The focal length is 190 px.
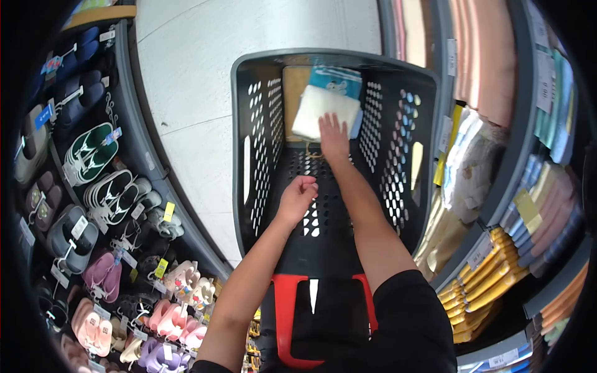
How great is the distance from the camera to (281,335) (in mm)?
312

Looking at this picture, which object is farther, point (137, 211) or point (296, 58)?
point (137, 211)

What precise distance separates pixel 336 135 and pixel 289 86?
0.979 feet

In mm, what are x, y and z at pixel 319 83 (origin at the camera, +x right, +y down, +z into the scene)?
(47, -375, 590)

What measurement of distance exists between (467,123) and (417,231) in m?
0.276

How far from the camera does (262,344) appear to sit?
1.387 feet

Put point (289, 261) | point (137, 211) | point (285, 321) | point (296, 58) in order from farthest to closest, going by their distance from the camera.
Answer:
1. point (137, 211)
2. point (296, 58)
3. point (289, 261)
4. point (285, 321)

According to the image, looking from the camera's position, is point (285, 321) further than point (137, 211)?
No

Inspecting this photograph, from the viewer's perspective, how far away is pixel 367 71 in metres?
0.575

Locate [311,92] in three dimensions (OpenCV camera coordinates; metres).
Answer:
(0.016, -0.314, 0.553)

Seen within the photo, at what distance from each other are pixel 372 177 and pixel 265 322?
58.9 cm

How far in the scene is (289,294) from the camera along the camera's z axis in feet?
1.235

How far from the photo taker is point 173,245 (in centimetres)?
110.4

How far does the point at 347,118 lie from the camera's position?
0.588 m

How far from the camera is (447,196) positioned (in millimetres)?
439

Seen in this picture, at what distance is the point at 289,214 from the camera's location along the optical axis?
0.380 m

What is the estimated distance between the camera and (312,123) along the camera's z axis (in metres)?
0.605

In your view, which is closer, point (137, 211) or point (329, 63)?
point (329, 63)

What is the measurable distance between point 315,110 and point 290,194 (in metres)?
0.331

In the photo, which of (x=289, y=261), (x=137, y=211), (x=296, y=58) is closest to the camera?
(x=289, y=261)

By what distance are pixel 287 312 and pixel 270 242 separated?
16.5 centimetres

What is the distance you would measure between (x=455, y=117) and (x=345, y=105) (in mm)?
347

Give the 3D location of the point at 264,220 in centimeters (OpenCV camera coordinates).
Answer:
(-10.9, 7.6, 49.2)
